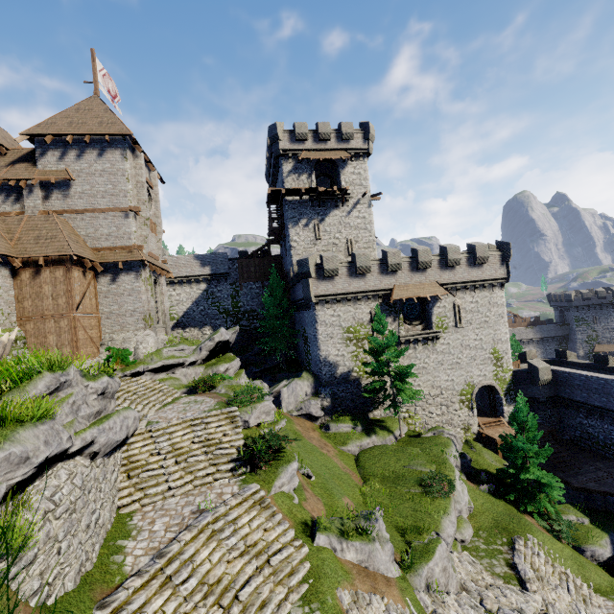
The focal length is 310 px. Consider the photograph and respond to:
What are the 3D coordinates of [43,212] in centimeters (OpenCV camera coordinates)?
(-1764, -633, 2056)

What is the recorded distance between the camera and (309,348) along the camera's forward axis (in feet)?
101

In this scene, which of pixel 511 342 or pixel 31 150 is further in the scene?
pixel 511 342

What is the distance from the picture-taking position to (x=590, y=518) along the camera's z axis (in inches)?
808

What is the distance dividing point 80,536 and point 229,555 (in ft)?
13.5

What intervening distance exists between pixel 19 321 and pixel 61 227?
6270 millimetres

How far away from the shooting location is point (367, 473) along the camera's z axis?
2052 cm

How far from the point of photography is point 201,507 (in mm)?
10883

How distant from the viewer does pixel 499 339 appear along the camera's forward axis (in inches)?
1200

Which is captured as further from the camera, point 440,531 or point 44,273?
point 44,273

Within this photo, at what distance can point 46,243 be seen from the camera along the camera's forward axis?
1869 cm

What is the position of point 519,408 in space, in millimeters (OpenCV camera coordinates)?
(15044, 7166, 21734)

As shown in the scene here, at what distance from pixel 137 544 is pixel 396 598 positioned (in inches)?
335

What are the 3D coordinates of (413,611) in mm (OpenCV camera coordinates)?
(3456, 9930, 10008)

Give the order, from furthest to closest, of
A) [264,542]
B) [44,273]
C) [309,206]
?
[309,206] → [44,273] → [264,542]

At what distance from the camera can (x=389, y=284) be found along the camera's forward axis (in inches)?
1117

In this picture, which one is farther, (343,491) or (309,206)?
(309,206)

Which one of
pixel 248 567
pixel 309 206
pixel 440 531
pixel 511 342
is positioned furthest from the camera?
pixel 511 342

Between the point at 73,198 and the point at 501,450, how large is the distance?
35799 millimetres

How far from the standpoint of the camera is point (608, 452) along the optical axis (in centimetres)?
2622

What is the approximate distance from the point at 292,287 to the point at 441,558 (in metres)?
26.3

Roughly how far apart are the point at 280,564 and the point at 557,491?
21.1 metres

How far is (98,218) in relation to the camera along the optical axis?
21875mm
